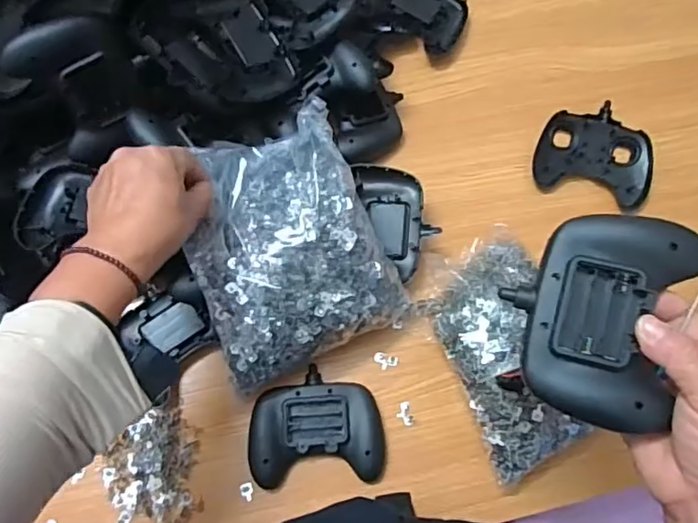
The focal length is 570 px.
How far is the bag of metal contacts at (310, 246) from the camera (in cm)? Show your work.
Edge pixels: (193, 149), (290, 373)
True size ≈ 21.4 cm
Size in pixels = √((290 - 193)² + (373 - 149)²) = 244 px
Distance from the camera = focal length × true size / size in pixels = 570 × 21.4 / 244 = 50.0 cm
